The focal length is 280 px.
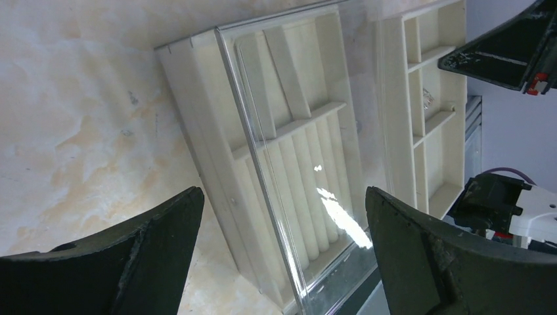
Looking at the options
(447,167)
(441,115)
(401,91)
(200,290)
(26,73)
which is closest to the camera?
(26,73)

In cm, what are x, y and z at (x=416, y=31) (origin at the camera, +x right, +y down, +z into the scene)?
(12.4, -11.8, 26.3)

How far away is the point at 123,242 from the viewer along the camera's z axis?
7.7 centimetres

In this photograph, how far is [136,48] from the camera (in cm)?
20.0

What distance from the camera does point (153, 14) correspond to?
0.666ft

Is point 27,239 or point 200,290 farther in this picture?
point 200,290

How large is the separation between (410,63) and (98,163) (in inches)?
11.02

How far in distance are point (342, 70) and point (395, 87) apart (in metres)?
0.049

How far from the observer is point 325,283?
26.9cm

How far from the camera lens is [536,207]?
397 mm

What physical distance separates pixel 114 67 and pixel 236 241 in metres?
0.171

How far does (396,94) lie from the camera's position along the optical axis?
253mm

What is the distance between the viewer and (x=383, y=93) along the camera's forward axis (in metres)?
0.260

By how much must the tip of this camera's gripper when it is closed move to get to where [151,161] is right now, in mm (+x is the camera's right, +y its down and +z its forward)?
(-103, -17, 72)

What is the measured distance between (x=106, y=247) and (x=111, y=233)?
16 millimetres

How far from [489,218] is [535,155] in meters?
0.377

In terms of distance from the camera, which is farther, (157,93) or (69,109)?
(157,93)

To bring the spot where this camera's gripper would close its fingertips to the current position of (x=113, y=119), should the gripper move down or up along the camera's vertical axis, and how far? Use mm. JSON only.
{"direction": "up", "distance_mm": 46}

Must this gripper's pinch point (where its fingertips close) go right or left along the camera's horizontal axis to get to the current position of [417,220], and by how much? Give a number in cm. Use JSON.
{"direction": "right", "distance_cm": 4.6}

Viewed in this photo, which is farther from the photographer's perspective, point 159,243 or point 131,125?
point 131,125

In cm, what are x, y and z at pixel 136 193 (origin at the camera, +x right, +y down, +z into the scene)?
(-11.3, 2.8, 21.8)

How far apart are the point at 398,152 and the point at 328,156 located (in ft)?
0.229

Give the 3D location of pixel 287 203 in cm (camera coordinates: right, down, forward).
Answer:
(0.4, 3.9, 24.6)

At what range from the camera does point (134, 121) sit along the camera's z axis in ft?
0.682

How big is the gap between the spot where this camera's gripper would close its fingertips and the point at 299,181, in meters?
0.102

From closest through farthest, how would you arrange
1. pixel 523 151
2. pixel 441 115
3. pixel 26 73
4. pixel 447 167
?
pixel 26 73
pixel 441 115
pixel 447 167
pixel 523 151

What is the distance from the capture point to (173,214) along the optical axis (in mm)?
109
